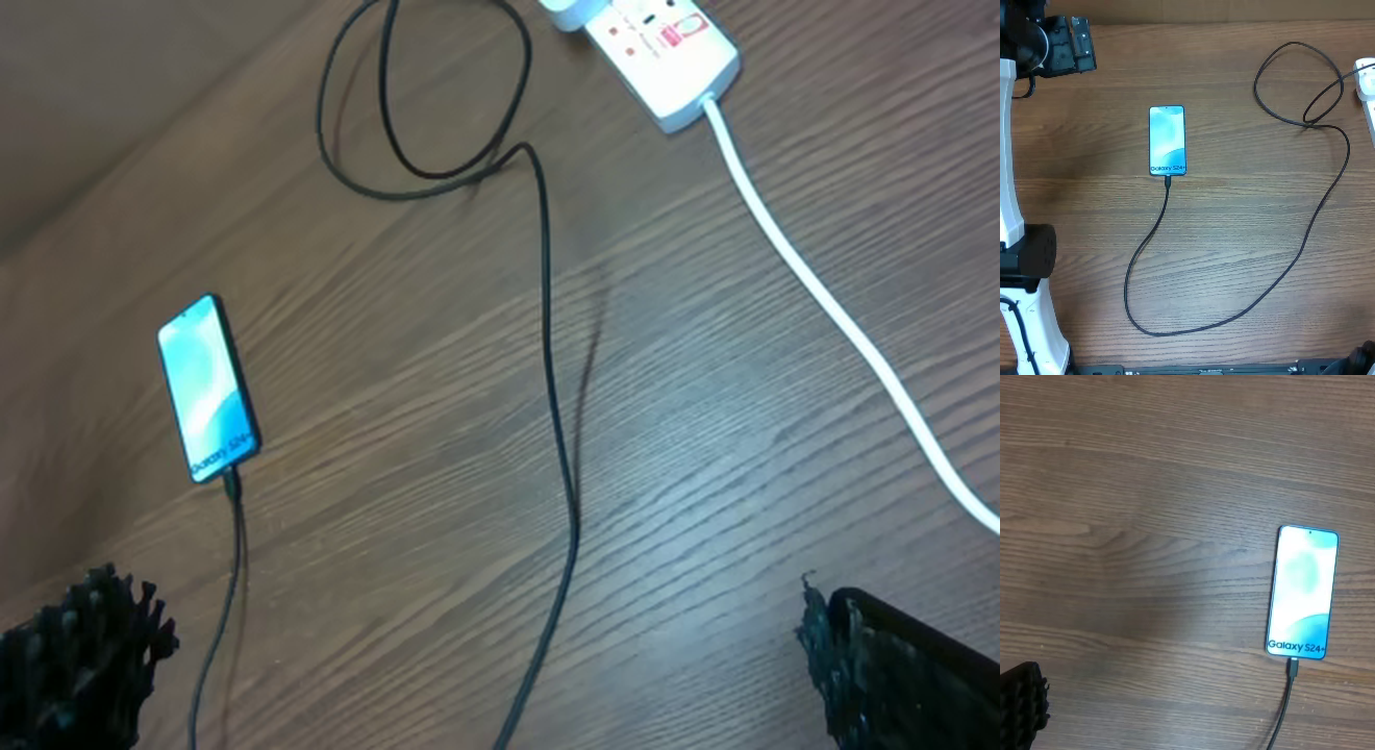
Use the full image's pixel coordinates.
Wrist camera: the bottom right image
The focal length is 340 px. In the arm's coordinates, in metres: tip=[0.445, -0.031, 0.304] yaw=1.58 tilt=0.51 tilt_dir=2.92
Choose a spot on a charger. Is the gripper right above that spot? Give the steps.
Charger: pixel (1291, 672)
Spot straight below the gripper: (1173, 602)
Gap right in the image ≈ 0.144 m
Gap up in the image ≈ -0.083 m
Image right, in the arm's axes = (cos(yaw), sin(yaw)) = (cos(1.58), sin(1.58)) = (-0.009, 1.000)
Image up, in the arm's axes = (-sin(yaw), cos(yaw)) = (-1.000, -0.009)
Move = gap right · image right + gap up · image up = 0.144 · (-0.009, 1.000) + (-0.083) · (-1.000, -0.009) = (0.082, 0.145) m
Target = tip + move = (0.445, -0.031) + (0.082, 0.145) = (0.527, 0.114) m
Length of the move = √(0.082² + 0.145²) = 0.167 m
Lined up (within 0.02 m)? 0.167 ≥ 0.02, so no
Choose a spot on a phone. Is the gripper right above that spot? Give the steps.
Phone: pixel (1301, 592)
Spot straight below the gripper: (1173, 602)
Gap right in the image ≈ 0.154 m
Gap up in the image ≈ 0.014 m
Image right, in the arm's axes = (cos(yaw), sin(yaw)) = (cos(1.58), sin(1.58)) = (-0.009, 1.000)
Image up, in the arm's axes = (-sin(yaw), cos(yaw)) = (-1.000, -0.009)
Move = gap right · image right + gap up · image up = 0.154 · (-0.009, 1.000) + 0.014 · (-1.000, -0.009) = (-0.015, 0.154) m
Target = tip + move = (0.445, -0.031) + (-0.015, 0.154) = (0.430, 0.123) m
Length of the move = √((-0.015)² + 0.154²) = 0.155 m
Lined up (within 0.02 m)? 0.155 ≥ 0.02, so no
